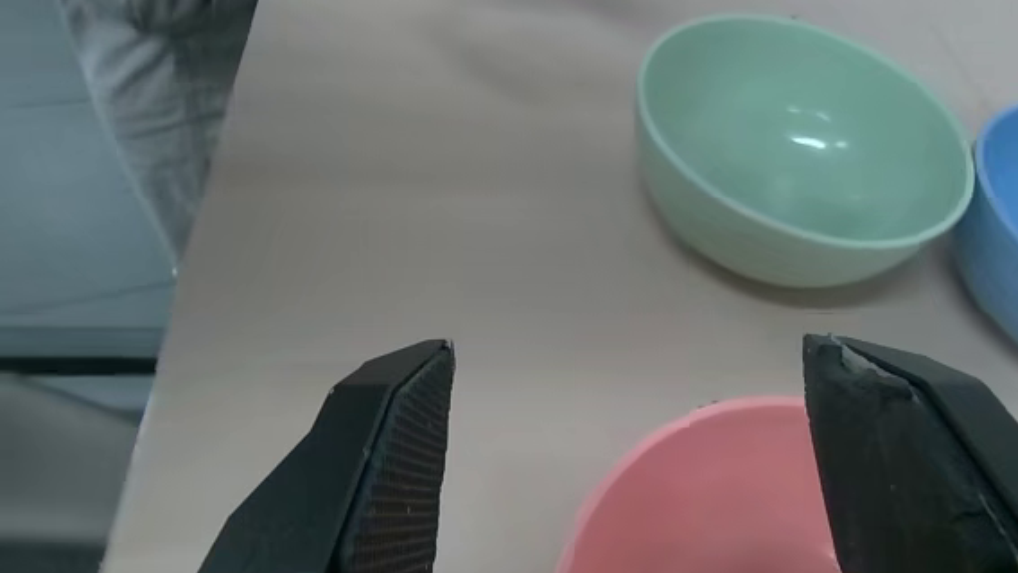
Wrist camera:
17 centimetres wide hole, the green bowl pass or not
Yes.
how far away is the green bowl from the camera in this shot
(in centimetres) A rough figure will do. Spell it out.
Thirty-three centimetres.
